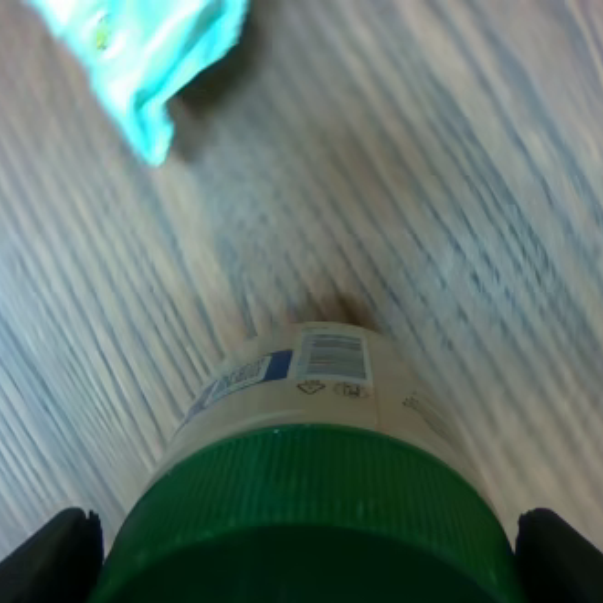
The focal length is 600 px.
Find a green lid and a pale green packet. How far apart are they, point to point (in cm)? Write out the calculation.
Green lid: at (313, 545), depth ≈ 7.2 cm
Pale green packet: at (145, 42), depth ≈ 13.3 cm
Gap across the image ≈ 9.9 cm
Depth gap = 13.3 - 7.2 = 6.1 cm
Total distance = sqrt(gap across the image^2 + depth gap^2) = sqrt(9.9^2 + 6.1^2) = 11.6 cm
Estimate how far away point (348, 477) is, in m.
0.079
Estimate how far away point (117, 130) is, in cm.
17.3
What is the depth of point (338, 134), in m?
0.173
